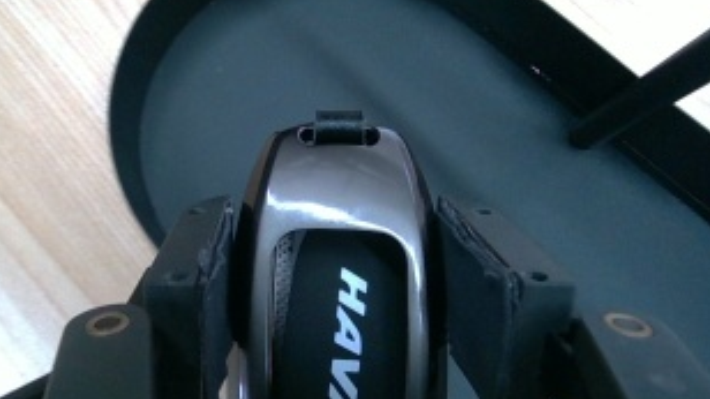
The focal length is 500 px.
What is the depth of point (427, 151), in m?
0.194
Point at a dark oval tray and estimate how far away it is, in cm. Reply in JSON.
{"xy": [185, 70], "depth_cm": 20.6}
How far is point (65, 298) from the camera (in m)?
0.191
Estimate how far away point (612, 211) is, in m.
0.185
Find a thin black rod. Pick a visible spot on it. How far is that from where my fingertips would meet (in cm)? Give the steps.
Where the fingertips would meet: pixel (331, 236), depth: about 11.2 cm
Thin black rod: pixel (678, 63), depth: about 13.5 cm
Forward = object depth - fingertip depth = 13.5 - 11.2 = 2.3 cm
Right of the fingertips: about 9.6 cm
Down from the fingertips: about -4.6 cm
Straight-line distance = sqrt(forward^2 + right^2 + down^2) = sqrt(2.3^2 + 9.6^2 + (-4.6)^2) = 10.9 cm
